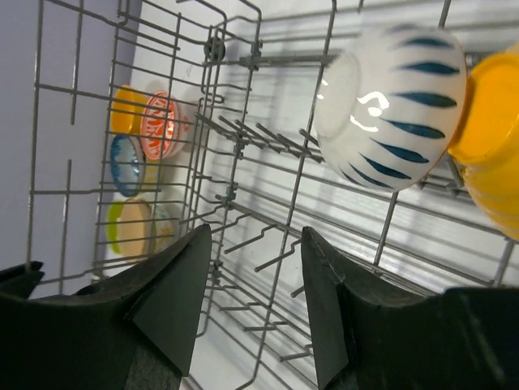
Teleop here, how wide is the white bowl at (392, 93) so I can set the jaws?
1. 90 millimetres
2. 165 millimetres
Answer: 1
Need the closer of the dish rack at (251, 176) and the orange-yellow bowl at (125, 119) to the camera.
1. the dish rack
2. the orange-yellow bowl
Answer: 1
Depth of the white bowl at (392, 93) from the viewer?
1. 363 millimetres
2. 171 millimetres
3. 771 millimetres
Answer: 2
